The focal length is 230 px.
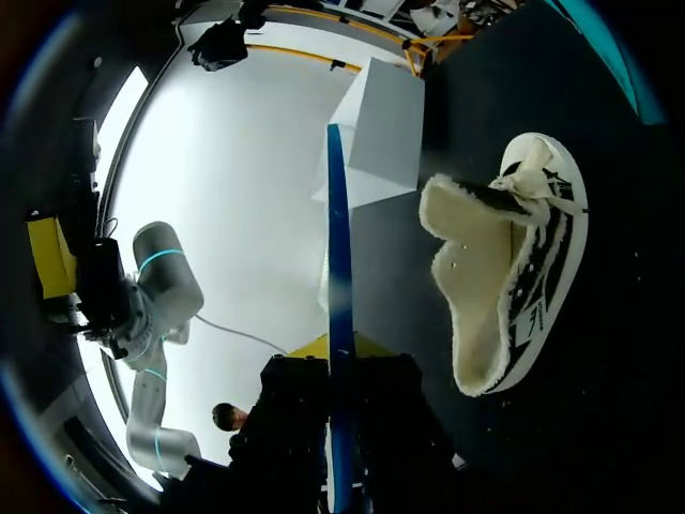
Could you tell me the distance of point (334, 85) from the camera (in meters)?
1.499

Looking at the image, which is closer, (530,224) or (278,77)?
(530,224)

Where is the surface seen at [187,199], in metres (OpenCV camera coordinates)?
(-1.076, -0.377, 1.257)

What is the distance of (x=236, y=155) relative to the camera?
1337mm

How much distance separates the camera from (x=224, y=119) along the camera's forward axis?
4.188 ft

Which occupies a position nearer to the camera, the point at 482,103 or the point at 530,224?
the point at 530,224

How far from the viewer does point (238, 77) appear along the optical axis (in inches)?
49.65

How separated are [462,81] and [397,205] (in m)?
0.296

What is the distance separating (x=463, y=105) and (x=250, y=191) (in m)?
1.399

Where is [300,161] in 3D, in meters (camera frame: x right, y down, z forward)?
(-0.309, -0.654, 1.475)

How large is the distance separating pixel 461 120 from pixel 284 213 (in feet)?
4.357

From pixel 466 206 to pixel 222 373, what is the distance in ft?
6.077

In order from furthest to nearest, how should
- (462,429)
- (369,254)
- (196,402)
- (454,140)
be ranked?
(196,402)
(369,254)
(454,140)
(462,429)

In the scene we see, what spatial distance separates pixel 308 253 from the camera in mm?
1536

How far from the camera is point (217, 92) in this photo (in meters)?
1.229

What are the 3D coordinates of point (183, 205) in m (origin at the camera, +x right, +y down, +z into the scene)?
(-1.107, -0.341, 1.249)

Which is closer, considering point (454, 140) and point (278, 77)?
point (454, 140)

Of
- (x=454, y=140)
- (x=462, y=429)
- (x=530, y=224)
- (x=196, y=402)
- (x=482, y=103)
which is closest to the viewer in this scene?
(x=530, y=224)

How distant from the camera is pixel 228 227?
53.77 inches

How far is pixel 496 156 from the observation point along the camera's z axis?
22.4 cm

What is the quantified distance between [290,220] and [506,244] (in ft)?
4.659

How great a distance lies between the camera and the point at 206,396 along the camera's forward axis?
1.312 metres

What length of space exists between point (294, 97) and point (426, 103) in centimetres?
146.4
